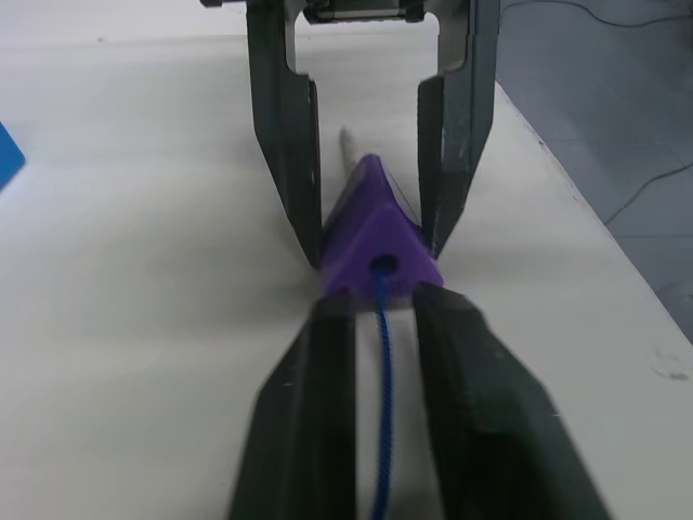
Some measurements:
Which is closer to where the photo was taken from, the spot at pixel 309,167 or the spot at pixel 108,255?
Answer: spot at pixel 309,167
camera to the spot at pixel 419,306 distance pls
In millimeters, please. Just the number.
Answer: 88
I need to know: is the spot at pixel 426,87 nearer the camera than the spot at pixel 355,118 is? (Y/N)
Answer: Y
From the camera, how far is the spot at pixel 196,347 in millimeters? Just the number.
Answer: 109
what depth is the spot at pixel 515,132 at
In millimeters, please. Just the number.
Answer: 174
How far do you reckon the spot at pixel 419,306 is from the spot at pixel 515,132 in millimeters? Just the number.
Answer: 118
